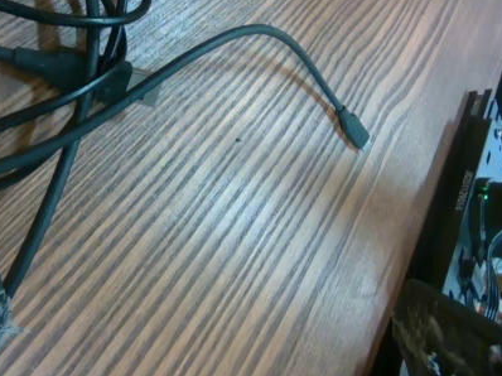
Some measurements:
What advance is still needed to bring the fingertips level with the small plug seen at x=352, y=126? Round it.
about 17 centimetres

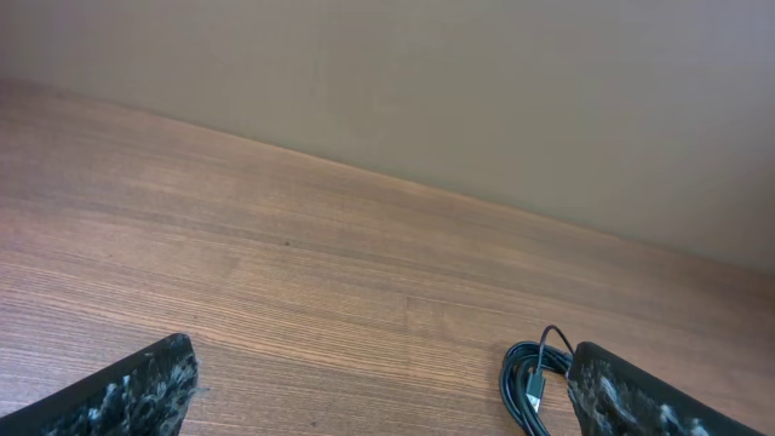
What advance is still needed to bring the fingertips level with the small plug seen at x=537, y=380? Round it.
about 16 centimetres

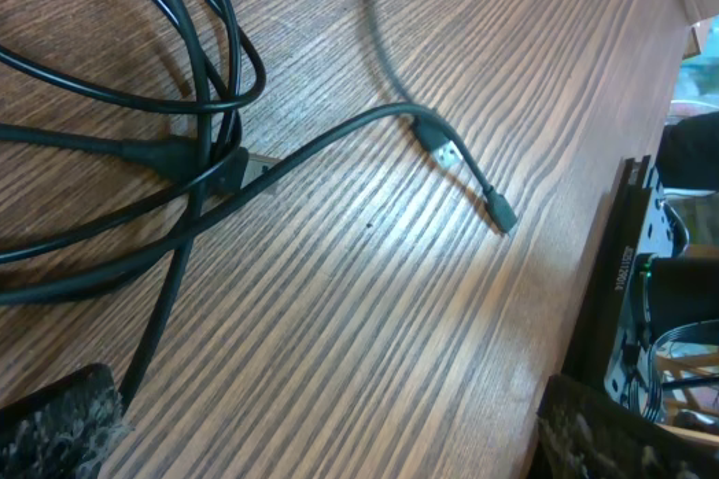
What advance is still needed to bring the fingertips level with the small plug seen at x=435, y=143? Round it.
about 15 centimetres

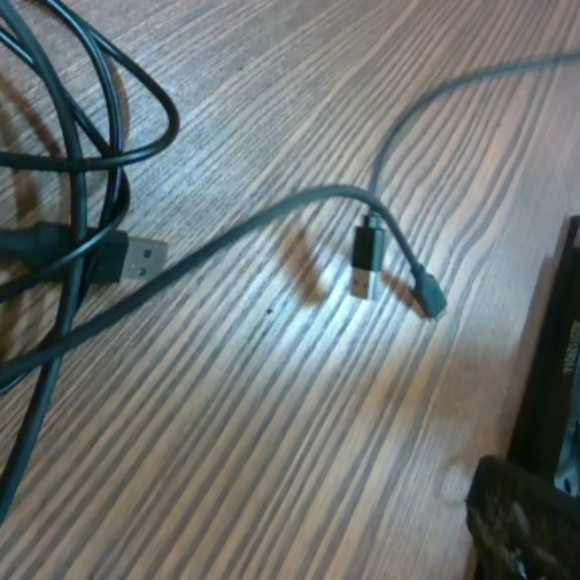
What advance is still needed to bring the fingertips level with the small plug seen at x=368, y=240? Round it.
about 15 centimetres

